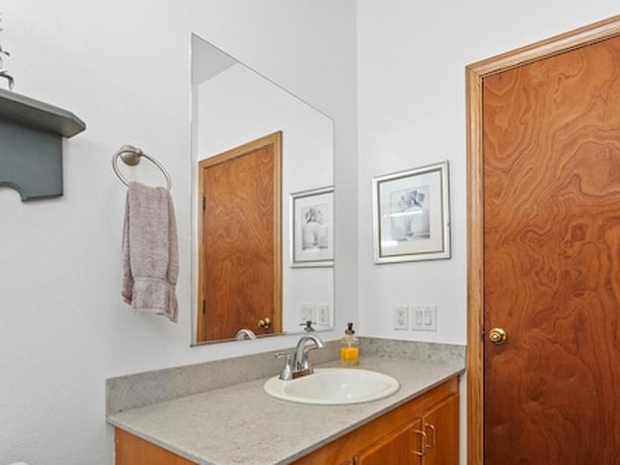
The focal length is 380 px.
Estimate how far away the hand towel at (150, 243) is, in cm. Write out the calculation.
Opposite edges: (152, 186), (150, 313)
Actual size ≈ 34.8 cm
Apparent size = √((152 − 150)² + (313 − 186)²) = 127 px
Distance from the camera = focal length × actual size ÷ apparent size = 380 × 34.8 ÷ 127 = 104.1 cm
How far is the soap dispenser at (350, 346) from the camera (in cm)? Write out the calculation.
Opposite edges: (350, 322), (350, 365)
Actual size ≈ 20.2 cm
Apparent size = 365 − 322 = 43 px
Distance from the camera = focal length × actual size ÷ apparent size = 380 × 20.2 ÷ 43 = 178.5 cm
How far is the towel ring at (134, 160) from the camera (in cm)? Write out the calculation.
Opposite edges: (111, 166), (169, 173)
Actual size ≈ 16.8 cm
Apparent size = √((169 − 111)² + (173 − 166)²) = 58 px
Distance from the camera = focal length × actual size ÷ apparent size = 380 × 16.8 ÷ 58 = 110.1 cm
